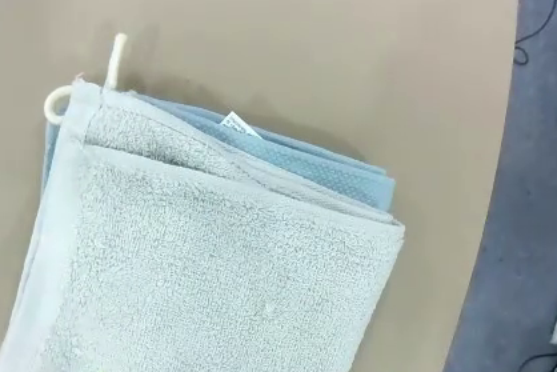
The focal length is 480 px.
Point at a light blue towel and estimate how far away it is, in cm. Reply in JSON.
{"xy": [335, 171], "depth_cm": 22.9}
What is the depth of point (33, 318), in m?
0.230
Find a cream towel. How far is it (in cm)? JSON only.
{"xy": [208, 315], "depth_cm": 23.5}
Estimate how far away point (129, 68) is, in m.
0.245
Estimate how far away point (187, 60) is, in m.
0.246
